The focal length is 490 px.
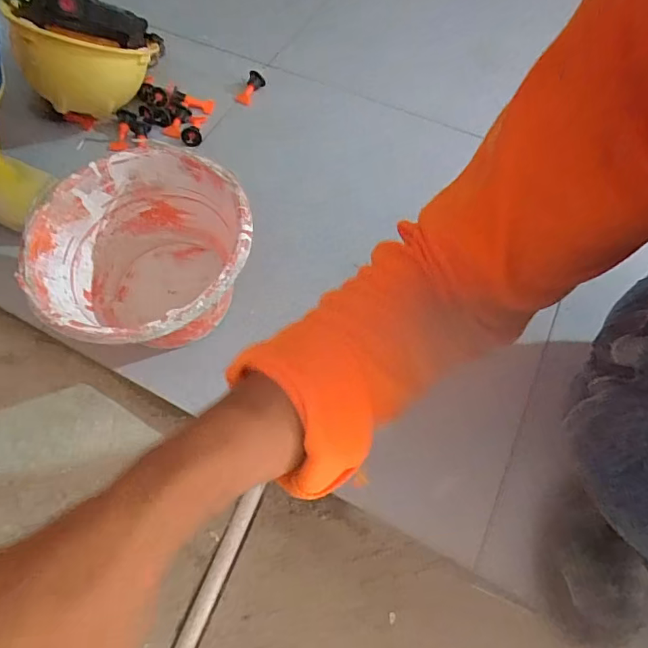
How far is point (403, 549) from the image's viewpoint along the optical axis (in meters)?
0.58

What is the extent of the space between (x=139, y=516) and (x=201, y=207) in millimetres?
488

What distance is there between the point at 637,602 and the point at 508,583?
0.364ft

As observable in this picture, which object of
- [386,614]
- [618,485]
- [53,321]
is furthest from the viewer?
[386,614]

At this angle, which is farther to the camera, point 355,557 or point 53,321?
point 355,557

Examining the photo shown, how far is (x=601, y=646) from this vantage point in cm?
47.3

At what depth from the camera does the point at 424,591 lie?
564 mm

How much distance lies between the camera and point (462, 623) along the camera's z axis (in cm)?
55.1

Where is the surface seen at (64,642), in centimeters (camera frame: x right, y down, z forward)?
(-9.5, 11.5, 18.8)

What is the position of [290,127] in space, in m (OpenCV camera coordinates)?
(-0.062, -0.369, 0.894)

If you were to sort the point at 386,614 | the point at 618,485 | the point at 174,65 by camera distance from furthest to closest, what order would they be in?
the point at 174,65, the point at 386,614, the point at 618,485

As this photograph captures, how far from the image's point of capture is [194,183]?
0.60 metres

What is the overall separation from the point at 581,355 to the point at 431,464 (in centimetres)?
22.0

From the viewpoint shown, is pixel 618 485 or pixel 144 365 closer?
pixel 618 485

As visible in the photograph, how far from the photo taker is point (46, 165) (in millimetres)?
864

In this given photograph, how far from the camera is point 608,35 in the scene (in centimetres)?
21.8

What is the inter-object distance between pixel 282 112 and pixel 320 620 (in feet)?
2.56

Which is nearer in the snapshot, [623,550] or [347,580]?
[623,550]

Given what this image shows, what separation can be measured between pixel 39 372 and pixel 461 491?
55.6 cm

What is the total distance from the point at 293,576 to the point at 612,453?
0.44m

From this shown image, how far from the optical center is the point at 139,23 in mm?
715

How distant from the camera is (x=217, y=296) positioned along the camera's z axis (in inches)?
19.82

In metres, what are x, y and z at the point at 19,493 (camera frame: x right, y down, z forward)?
(-0.361, 0.198, 0.596)
